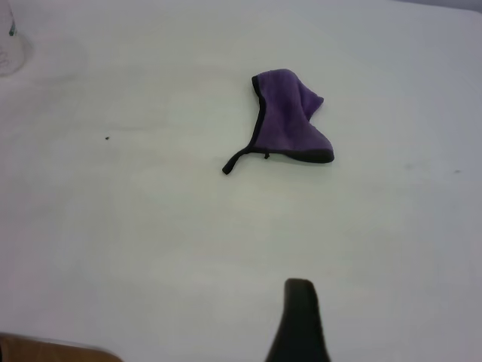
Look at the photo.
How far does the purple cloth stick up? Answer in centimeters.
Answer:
3
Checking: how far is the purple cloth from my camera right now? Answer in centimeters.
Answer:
57
